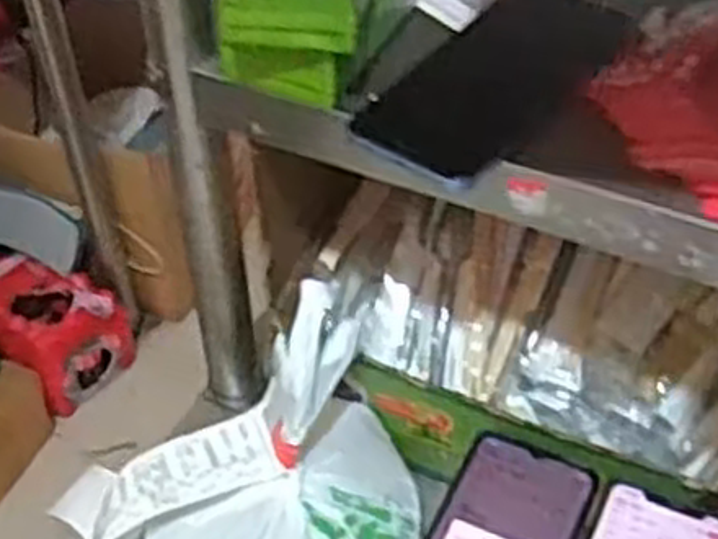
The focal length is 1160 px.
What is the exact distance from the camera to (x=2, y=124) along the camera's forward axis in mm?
1905

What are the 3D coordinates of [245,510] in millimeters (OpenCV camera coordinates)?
(-69, 146, 693)

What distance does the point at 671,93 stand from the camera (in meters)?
0.565

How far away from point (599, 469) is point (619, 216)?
0.195 m

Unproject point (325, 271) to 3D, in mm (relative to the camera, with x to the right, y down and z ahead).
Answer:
(-24, 2, 798)

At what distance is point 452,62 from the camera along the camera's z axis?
113.9 cm

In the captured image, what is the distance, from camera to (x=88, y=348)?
5.908 ft

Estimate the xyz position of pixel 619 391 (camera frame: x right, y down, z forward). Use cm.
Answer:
(16.8, 8.0, 76.8)

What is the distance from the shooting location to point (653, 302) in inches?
30.07

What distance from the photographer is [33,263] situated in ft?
5.964

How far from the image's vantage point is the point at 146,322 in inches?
74.43

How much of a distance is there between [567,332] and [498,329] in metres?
0.046

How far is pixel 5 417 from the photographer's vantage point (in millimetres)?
1776

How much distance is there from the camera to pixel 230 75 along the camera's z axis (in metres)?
0.613
